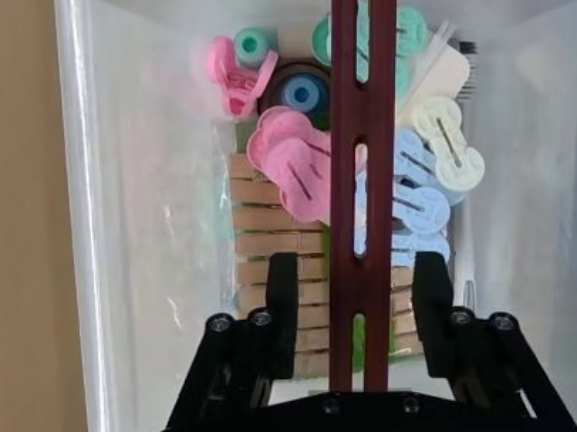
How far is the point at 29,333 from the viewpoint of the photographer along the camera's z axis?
0.416 metres

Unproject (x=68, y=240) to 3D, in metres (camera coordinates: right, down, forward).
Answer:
(-0.156, 0.018, 0.404)

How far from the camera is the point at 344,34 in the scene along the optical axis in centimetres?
15.7

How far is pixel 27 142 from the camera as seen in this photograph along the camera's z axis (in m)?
0.392

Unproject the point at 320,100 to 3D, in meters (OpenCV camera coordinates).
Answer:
(0.016, -0.058, 0.281)

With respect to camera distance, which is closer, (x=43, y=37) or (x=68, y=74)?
(x=68, y=74)

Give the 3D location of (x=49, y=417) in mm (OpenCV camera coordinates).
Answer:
(-179, 151, 426)

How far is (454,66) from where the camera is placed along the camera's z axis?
29.3cm

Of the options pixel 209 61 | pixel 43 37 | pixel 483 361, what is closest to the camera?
pixel 483 361

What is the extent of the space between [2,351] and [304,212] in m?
0.278

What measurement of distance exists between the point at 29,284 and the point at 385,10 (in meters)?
0.350

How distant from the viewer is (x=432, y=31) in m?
0.294

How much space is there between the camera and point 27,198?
39.9cm

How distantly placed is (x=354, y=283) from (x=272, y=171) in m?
0.121

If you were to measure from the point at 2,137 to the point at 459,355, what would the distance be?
35.6 cm

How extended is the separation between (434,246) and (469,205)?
0.045m

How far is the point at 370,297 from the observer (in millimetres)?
166

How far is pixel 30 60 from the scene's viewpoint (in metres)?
0.381

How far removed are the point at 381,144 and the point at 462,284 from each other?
202 mm

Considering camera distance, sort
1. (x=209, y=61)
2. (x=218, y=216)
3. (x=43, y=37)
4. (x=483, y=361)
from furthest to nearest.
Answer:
(x=43, y=37), (x=218, y=216), (x=209, y=61), (x=483, y=361)

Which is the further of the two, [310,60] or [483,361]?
[310,60]

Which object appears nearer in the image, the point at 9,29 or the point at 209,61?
the point at 209,61

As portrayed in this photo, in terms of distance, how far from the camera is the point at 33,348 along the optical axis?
41.8 centimetres
